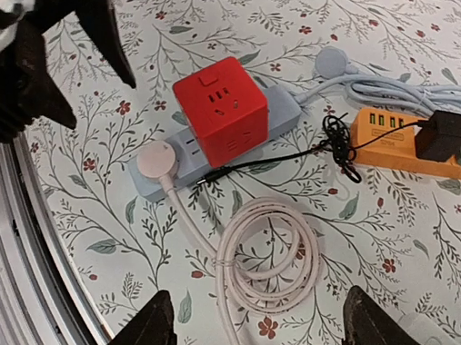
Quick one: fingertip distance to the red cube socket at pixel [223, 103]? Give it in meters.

0.163 m.

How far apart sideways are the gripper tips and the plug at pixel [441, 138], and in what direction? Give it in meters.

Right: 0.158 m.

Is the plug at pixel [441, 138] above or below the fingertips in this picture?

Above.

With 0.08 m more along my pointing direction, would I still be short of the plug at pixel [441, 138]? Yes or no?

Yes.

